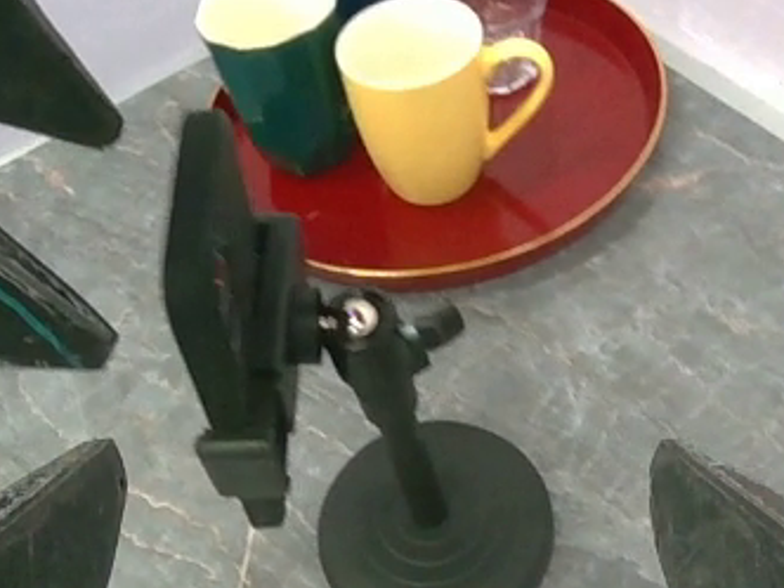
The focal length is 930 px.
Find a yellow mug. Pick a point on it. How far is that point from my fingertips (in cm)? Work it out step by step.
Where the fingertips would meet: at (388, 466), depth ≈ 14.9 cm
Yellow mug: at (416, 100), depth ≈ 49.1 cm
Ahead = object depth - fingertip depth = 49.1 - 14.9 = 34.2 cm
Right of the fingertips ≈ 1.1 cm
Down from the fingertips ≈ -14.7 cm
Distance = √(ahead² + right² + down²) = √(34.2² + 1.1² + (-14.7)²) = 37.2 cm
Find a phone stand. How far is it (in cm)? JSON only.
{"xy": [435, 537], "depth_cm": 42.6}
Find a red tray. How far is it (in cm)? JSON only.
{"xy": [593, 123], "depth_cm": 59.2}
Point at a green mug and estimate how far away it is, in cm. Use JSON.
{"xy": [268, 64], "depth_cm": 51.9}
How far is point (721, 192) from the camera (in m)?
0.546
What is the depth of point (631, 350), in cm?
49.1
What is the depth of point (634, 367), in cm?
48.4
